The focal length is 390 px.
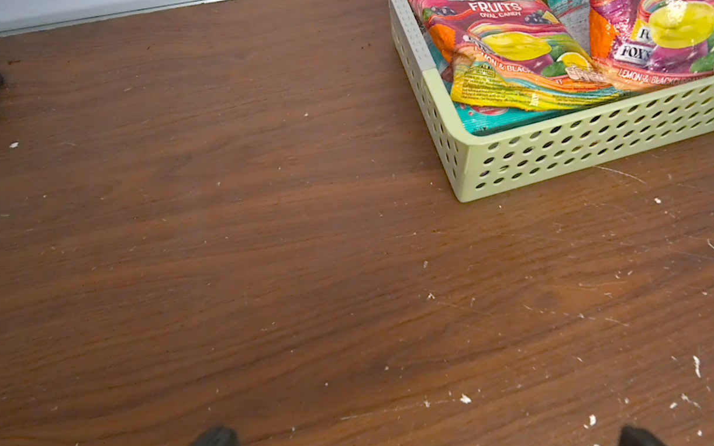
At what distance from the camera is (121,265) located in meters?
0.322

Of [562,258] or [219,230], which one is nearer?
[562,258]

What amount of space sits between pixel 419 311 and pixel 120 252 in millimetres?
226

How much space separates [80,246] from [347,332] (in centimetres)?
21.1

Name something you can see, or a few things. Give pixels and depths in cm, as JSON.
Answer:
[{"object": "basket", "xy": [619, 135], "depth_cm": 27.2}]

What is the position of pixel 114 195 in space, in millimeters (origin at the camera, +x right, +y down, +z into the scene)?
(-189, -22, 351)

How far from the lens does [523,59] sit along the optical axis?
274mm

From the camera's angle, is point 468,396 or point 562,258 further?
point 562,258

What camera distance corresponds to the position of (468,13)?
0.293 meters

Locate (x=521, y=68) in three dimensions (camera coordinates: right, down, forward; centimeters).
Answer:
(11.8, -10.2, 26.0)

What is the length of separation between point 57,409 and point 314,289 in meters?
0.168

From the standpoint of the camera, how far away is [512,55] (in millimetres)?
274

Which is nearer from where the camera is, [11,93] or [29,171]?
[29,171]

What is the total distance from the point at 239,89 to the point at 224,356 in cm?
23.0

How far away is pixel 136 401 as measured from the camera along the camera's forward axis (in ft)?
0.915

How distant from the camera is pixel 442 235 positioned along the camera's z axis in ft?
0.981

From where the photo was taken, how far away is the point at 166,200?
343 millimetres

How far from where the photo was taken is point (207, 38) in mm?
430
